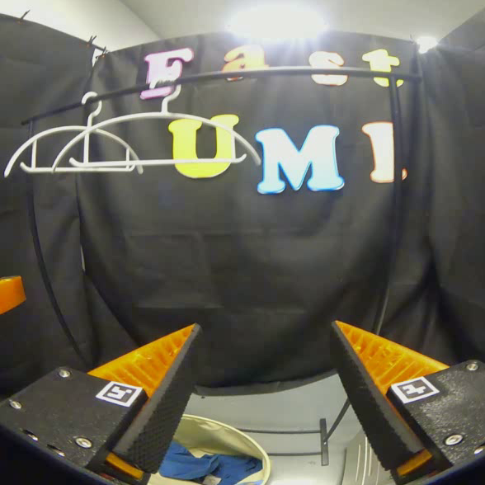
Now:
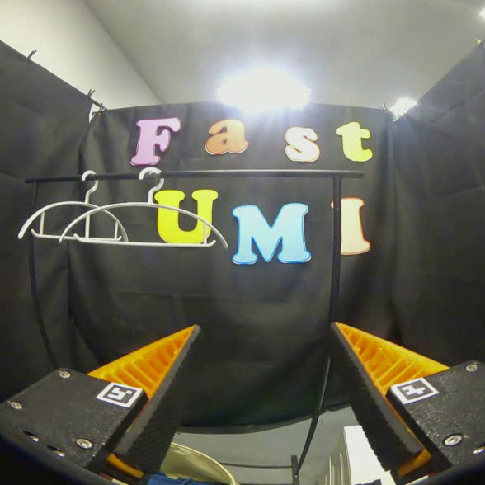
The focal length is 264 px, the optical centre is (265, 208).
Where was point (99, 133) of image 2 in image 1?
[104, 74]
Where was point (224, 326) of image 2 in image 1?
[250, 266]
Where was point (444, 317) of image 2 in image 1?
out of view
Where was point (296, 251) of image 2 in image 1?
[327, 178]
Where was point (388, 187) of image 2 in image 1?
[421, 116]
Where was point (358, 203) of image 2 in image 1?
[391, 128]
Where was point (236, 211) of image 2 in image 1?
[259, 135]
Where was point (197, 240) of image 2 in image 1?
[217, 170]
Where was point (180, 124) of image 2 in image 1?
[192, 54]
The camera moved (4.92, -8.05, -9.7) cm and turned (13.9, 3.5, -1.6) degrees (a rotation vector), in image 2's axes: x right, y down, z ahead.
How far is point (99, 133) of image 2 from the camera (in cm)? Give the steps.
Same point in image 1: (104, 74)
Lens distortion: too large to triangulate
Depth ≈ 129.4 cm
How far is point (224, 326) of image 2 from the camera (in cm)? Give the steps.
Same point in image 1: (250, 266)
Lens distortion: too large to triangulate
Depth ≈ 102.3 cm
